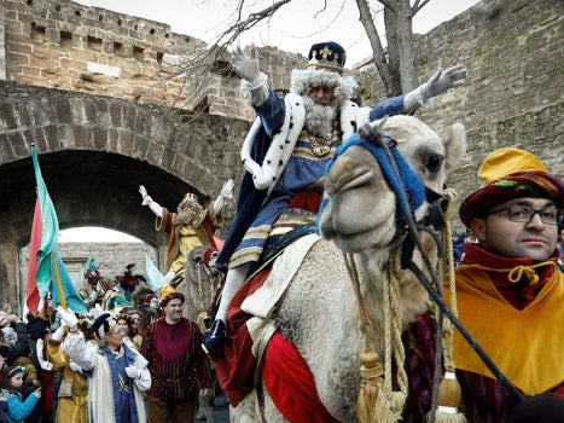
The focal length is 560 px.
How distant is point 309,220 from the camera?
334 centimetres

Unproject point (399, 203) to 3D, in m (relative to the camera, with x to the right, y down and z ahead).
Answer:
(0.35, -0.02, 1.70)

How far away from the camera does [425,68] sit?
13943 mm

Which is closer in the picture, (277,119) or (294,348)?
(294,348)

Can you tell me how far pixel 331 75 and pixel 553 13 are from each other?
959 cm

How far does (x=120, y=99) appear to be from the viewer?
419 inches

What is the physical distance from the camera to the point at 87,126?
10.2 m

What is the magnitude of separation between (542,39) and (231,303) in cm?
1049

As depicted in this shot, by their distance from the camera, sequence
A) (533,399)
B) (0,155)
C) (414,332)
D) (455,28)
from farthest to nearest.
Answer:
(455,28) → (0,155) → (414,332) → (533,399)

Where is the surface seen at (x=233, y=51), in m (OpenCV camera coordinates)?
(-0.27, -0.90, 3.12)

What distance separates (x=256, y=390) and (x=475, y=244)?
145 cm

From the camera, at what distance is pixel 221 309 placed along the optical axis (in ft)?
11.2

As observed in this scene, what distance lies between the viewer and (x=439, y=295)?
1.80m

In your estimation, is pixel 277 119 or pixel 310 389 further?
pixel 277 119

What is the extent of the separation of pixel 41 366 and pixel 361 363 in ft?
17.4

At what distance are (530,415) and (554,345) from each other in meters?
0.35

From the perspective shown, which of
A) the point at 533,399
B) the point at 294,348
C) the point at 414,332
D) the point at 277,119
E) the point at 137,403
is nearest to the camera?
the point at 533,399

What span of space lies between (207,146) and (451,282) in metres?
9.75

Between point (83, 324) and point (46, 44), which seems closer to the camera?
point (83, 324)

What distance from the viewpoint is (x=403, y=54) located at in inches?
278

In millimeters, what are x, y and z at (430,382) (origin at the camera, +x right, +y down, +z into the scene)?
(550, 633, 2080)

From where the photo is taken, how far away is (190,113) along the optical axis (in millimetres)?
11619

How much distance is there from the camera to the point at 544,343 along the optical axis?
1970mm
